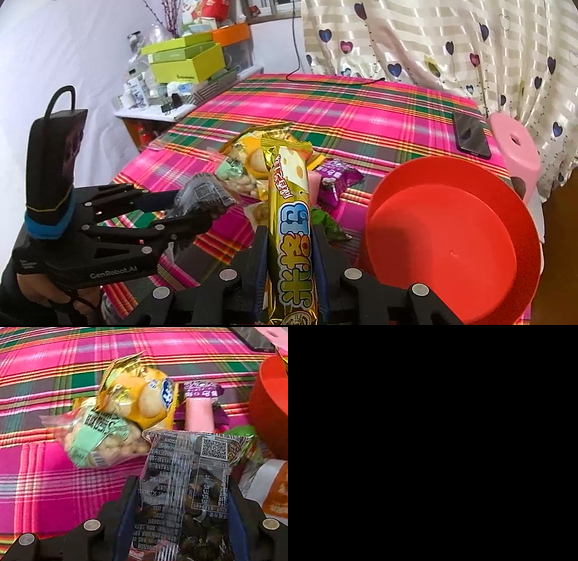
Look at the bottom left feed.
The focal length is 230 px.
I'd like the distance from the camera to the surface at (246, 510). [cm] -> 8.5
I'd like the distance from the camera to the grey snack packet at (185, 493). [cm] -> 10.4
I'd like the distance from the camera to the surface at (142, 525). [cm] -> 10.7
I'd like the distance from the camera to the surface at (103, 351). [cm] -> 38.0
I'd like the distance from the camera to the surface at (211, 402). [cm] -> 22.1
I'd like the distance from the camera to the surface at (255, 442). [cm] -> 18.2
